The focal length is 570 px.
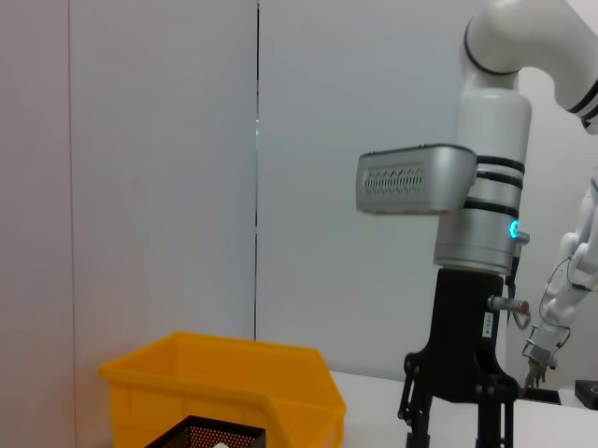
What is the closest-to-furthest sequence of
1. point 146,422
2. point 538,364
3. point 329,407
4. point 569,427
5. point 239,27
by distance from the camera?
point 146,422
point 329,407
point 569,427
point 239,27
point 538,364

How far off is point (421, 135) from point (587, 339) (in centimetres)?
206.0

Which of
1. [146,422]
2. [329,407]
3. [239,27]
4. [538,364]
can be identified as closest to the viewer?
[146,422]

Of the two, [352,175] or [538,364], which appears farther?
[538,364]

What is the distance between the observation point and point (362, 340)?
0.914 meters

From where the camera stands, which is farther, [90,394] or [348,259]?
[348,259]

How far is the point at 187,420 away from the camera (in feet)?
1.556

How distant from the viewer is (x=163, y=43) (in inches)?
28.08

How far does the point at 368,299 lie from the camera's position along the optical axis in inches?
35.53

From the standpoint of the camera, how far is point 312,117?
91.0 centimetres

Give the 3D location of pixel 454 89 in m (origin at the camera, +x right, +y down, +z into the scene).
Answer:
(0.235, -0.200, 0.833)

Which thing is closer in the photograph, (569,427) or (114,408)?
(114,408)

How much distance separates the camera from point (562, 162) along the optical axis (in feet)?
7.816

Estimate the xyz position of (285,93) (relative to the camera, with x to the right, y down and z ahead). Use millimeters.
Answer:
(-12, -215, 923)

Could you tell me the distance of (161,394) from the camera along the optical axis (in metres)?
0.541

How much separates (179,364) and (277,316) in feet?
0.997

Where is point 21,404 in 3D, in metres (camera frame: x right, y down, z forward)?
(-0.256, 0.169, 0.543)

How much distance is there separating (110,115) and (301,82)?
1.208 feet

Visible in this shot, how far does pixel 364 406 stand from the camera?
2.550ft

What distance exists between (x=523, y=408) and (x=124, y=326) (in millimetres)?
537

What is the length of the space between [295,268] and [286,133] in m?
0.223

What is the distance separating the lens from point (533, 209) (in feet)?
8.004

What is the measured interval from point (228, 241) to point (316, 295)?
0.568 feet
